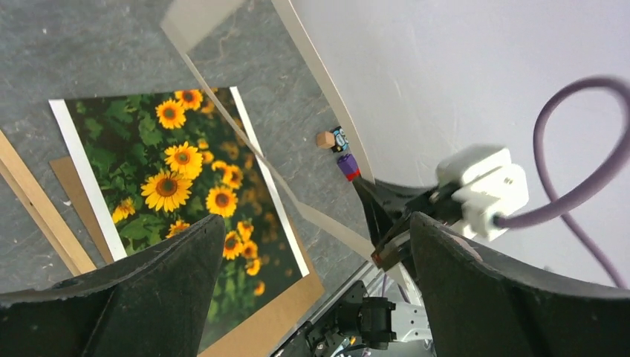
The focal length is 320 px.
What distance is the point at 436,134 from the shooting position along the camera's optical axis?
0.740 metres

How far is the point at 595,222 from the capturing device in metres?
0.606

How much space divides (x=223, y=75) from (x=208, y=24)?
0.105 meters

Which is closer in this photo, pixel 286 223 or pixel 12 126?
pixel 12 126

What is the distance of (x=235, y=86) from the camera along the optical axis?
24.70 inches

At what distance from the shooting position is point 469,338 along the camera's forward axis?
3.51 inches

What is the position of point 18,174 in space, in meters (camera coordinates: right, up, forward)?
(-0.343, 0.006, 0.362)

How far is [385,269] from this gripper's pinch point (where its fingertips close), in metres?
0.167

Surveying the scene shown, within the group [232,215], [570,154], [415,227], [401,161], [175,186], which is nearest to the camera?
[415,227]

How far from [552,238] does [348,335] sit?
0.467 metres

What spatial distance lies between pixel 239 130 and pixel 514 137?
54.9 centimetres

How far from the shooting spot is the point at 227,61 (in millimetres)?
628

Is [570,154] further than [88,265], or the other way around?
[570,154]

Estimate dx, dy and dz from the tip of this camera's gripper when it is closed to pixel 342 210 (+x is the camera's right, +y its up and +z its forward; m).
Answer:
(0.056, -0.056, 0.617)

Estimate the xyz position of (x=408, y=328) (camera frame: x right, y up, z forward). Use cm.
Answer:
(15.1, -25.4, 54.5)

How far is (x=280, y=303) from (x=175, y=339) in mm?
514

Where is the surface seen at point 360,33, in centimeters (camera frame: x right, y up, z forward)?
(9.8, 35.4, 77.4)

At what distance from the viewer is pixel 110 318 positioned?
0.068 m

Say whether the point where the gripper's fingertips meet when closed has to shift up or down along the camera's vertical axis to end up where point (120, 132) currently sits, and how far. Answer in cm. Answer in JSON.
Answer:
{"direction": "up", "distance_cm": 8.7}

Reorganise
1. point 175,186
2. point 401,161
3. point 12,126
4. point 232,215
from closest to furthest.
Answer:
point 12,126, point 175,186, point 232,215, point 401,161

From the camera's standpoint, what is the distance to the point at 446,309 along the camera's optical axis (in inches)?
4.18

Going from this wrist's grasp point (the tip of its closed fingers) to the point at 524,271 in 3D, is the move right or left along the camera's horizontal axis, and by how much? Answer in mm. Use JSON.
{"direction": "right", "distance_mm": 53}

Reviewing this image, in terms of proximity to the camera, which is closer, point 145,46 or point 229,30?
point 145,46

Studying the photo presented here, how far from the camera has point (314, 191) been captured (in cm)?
71.5

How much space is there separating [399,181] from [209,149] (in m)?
0.491

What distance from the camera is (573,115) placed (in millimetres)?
580

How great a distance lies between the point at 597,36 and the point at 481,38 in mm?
178
